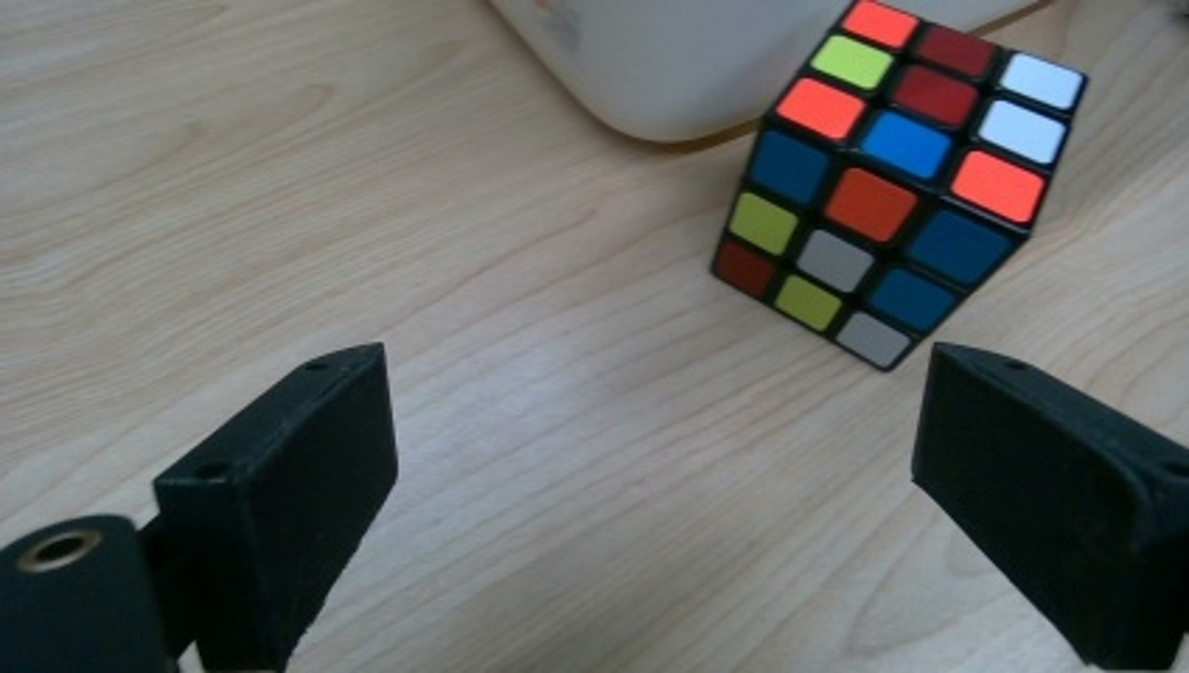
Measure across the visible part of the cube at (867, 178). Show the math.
True size ~ 5.4 cm
Edges: (758, 139), (1027, 237)
Size in pixels = sqrt((1027 - 758)**2 + (237 - 139)**2) = 286 px
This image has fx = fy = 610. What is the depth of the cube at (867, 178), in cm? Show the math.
Depth = focal length * true size / size in pixels = 610 * 5.4 / 286 = 11.5 cm
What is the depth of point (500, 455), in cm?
14.2
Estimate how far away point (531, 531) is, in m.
0.134
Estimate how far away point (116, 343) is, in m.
0.153
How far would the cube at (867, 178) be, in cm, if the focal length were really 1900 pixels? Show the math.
Depth = focal length * true size / size in pixels = 1900 * 5.4 / 286 = 35.9 cm
